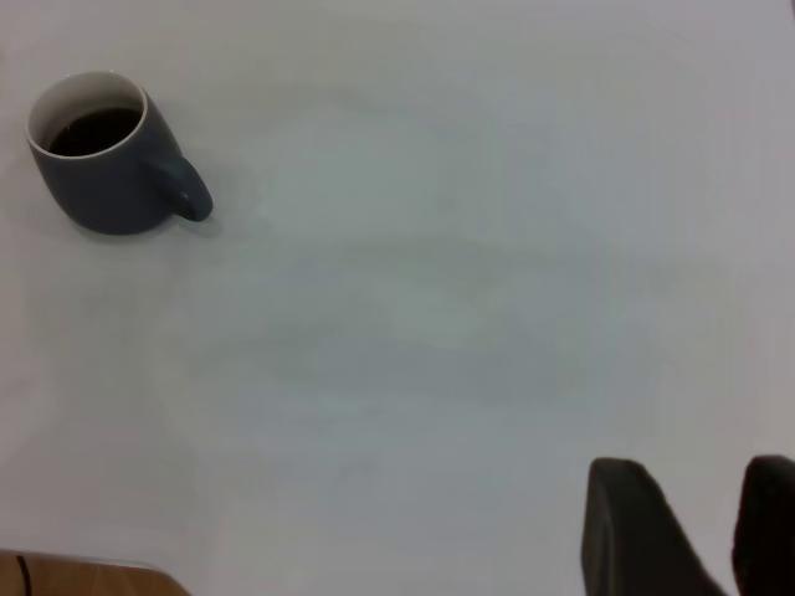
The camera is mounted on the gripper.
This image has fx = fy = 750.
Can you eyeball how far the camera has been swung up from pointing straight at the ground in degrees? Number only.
29

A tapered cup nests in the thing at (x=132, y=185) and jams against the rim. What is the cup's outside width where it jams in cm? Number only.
7.2

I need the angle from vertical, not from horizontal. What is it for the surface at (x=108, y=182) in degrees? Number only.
3

